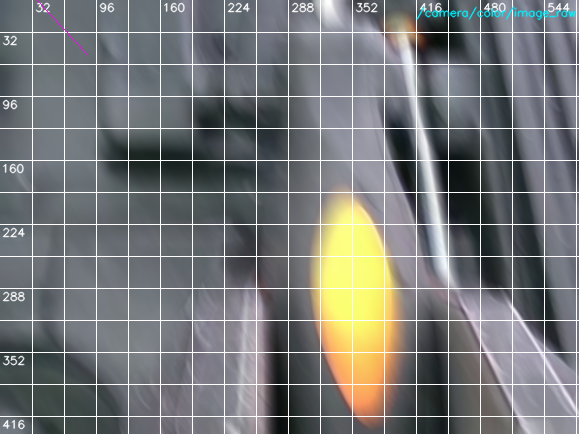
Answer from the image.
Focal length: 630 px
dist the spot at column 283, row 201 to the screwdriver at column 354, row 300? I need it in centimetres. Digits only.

2.0

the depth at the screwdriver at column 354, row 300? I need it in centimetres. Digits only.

8.1

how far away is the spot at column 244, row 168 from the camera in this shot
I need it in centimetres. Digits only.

14.0

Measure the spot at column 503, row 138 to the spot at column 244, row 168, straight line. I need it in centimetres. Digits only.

5.5

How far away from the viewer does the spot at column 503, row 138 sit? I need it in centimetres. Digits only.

13.2

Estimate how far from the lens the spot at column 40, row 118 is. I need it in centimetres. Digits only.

14.7

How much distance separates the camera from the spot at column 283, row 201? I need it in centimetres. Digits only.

9.4

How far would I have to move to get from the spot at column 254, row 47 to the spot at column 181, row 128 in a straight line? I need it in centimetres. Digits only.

2.4

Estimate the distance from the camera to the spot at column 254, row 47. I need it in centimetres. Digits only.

14.0

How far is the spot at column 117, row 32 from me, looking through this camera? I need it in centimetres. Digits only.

13.9

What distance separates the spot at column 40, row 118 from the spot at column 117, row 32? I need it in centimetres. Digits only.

2.7

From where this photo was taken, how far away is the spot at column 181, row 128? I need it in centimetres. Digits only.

13.3

